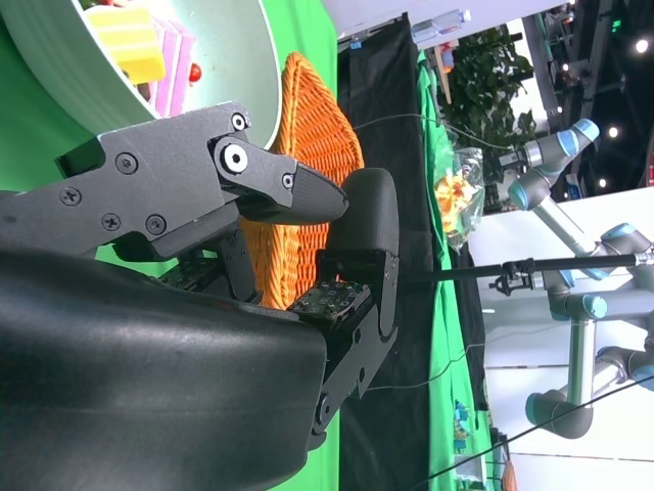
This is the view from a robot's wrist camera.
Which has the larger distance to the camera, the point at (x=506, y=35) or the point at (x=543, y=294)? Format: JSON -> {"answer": "point at (x=506, y=35)"}
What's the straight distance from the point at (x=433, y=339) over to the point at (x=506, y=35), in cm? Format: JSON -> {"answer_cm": 474.3}
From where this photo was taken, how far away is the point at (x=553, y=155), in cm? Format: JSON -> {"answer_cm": 116.4}
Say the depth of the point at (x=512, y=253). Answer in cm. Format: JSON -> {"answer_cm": 189.9}
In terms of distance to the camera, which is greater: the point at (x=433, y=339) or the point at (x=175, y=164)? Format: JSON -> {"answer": "point at (x=433, y=339)"}
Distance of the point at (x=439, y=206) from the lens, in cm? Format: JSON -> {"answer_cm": 104.5}
